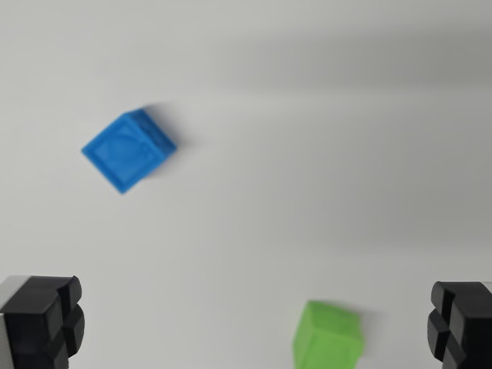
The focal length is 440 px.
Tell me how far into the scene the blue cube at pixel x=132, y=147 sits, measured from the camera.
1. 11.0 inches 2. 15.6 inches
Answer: 2. 15.6 inches
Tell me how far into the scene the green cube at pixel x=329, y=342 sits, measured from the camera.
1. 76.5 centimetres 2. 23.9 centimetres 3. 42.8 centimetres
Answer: 3. 42.8 centimetres
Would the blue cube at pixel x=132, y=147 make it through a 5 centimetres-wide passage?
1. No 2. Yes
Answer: 1. No
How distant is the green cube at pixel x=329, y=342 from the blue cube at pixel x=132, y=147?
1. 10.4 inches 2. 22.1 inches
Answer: 1. 10.4 inches
